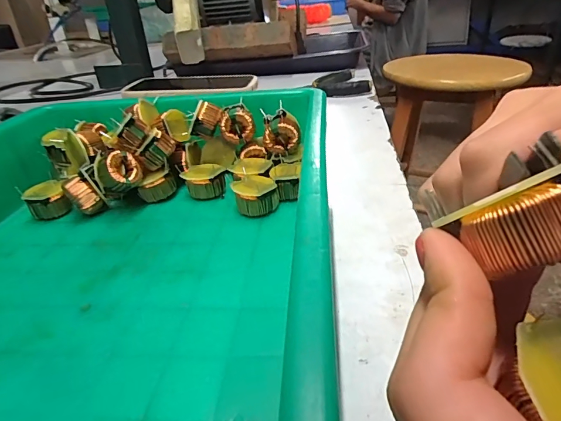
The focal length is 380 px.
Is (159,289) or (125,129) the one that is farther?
(125,129)

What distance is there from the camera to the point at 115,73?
2.213ft

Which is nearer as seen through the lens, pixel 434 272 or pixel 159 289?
pixel 434 272

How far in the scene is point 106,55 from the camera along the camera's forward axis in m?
1.241

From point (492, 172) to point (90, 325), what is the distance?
18.3 centimetres

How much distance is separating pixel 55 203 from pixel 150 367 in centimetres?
17.1

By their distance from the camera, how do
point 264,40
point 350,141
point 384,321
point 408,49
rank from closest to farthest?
point 384,321, point 350,141, point 264,40, point 408,49

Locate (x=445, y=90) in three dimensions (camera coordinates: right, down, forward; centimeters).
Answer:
(31.4, -22.9, 72.2)

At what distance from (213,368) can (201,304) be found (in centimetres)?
3.9

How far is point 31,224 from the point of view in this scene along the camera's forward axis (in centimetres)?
27.2

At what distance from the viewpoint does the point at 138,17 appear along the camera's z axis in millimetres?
670

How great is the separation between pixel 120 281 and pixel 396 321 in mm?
144

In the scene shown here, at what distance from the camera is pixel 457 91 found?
2.361 feet

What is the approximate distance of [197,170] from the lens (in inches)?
11.05

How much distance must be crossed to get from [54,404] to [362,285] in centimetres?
14.1

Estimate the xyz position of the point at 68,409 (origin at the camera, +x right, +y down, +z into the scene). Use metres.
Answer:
(-0.081, 0.076, 0.145)

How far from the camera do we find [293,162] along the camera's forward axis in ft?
0.931

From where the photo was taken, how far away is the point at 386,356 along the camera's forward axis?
0.156 meters

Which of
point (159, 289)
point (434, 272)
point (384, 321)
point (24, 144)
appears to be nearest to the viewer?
point (434, 272)

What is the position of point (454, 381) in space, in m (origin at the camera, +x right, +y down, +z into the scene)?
(0.031, 0.031, 0.069)

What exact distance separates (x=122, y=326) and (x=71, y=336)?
0.022m

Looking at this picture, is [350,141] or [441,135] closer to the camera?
[350,141]

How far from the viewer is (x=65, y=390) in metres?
0.152
